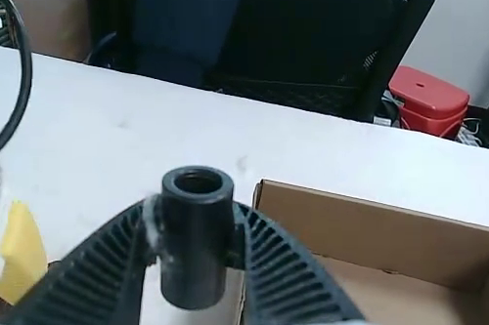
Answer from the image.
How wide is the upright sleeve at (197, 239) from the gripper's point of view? 0.9in
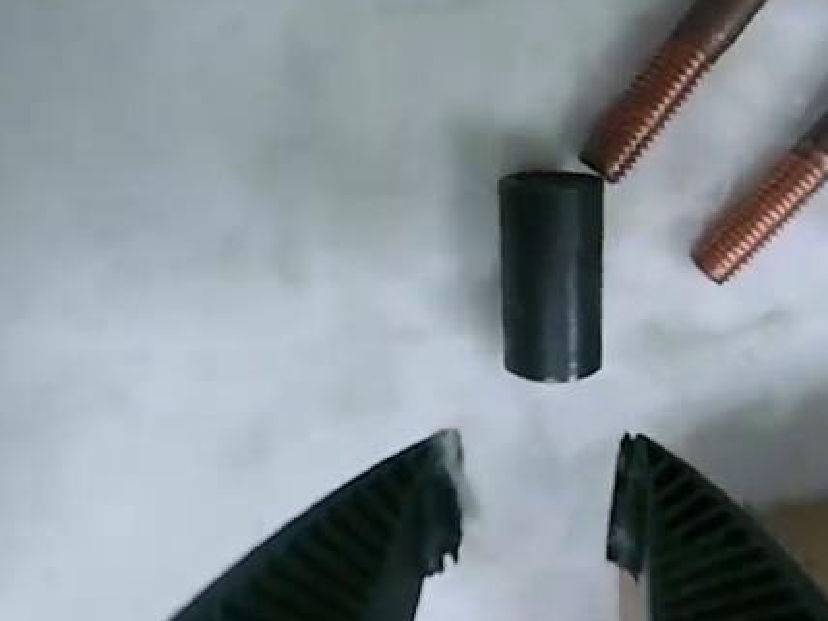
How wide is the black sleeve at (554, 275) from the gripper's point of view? 0.7in
